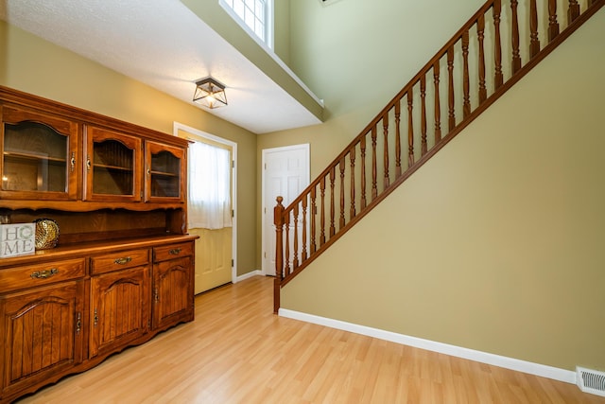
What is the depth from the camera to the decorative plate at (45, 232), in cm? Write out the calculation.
Edge pixels: (46, 218), (46, 249)
Actual span across the view ≈ 22.8 cm
Span in pixels = 249 − 218 = 31 px
Focal length ≈ 240 px
Distance = focal length × actual span ÷ span in pixels = 240 × 22.8 ÷ 31 = 176.5 cm
